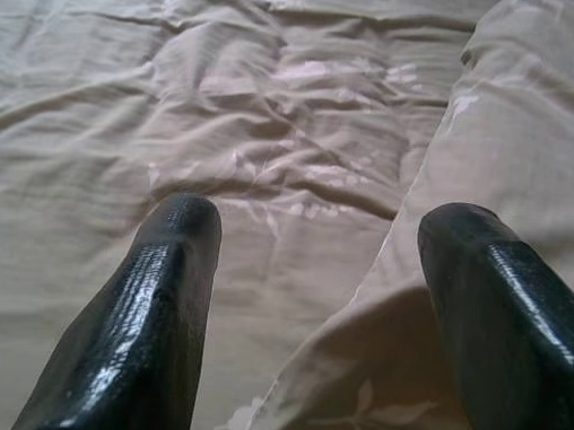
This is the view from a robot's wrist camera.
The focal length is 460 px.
Estimate how far the point at (111, 229) lies from the pillow at (535, 154) in the physical scene. Round it.
14 inches
checking depth order, the point at (466, 244) or the point at (111, 229) nearer the camera?
The point at (466, 244)
Give me the depth of the pillow at (535, 154). Round it.
14 inches
Can you tell how far the point at (268, 296) is from the camera? Round it.
14 inches
The point at (269, 98) and the point at (232, 183): which one is nearer to the camera?
The point at (232, 183)
what is distance of the point at (561, 40) to the camera
Round it.
18 inches
Estimate depth: the point at (87, 228). Round it.
15 inches
What's the as-the-crow-flies distance from the point at (269, 98) to the point at (466, 244)? Round it.
17 inches
